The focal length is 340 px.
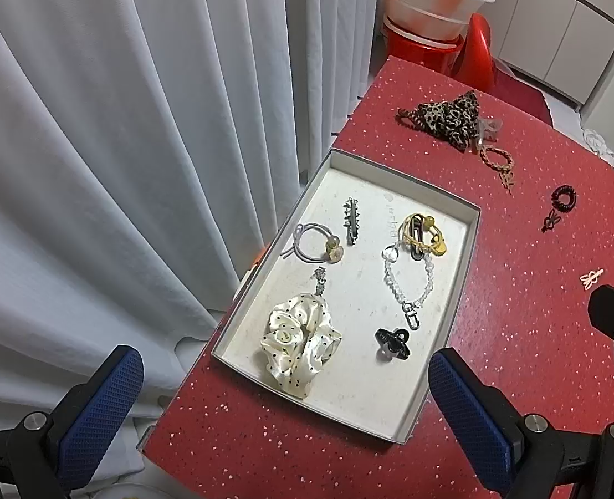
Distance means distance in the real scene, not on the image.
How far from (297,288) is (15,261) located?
33.5cm

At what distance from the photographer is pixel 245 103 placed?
506 mm

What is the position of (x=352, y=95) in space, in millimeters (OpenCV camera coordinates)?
(161, -528, 1090)

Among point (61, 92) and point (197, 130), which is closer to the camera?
point (61, 92)

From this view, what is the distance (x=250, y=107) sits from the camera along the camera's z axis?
519 mm

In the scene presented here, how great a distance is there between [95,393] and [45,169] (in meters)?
0.302

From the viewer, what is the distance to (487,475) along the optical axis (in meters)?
0.067

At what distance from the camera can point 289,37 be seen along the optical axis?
2.094 feet

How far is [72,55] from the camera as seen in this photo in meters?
0.226

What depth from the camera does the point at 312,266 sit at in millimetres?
386

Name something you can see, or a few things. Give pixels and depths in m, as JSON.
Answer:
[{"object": "polka-dot scrunchie", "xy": [300, 349], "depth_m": 0.319}, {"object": "white tray", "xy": [413, 418], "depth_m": 0.289}]

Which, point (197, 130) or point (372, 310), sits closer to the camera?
point (372, 310)

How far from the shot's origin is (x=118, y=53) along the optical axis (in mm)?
254

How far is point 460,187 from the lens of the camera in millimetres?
442

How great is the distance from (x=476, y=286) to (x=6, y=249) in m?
0.552

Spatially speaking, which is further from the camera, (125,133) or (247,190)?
(247,190)

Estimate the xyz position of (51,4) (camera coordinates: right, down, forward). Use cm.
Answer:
(-21.2, -21.3, 17.3)

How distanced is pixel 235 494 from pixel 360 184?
1.289 feet
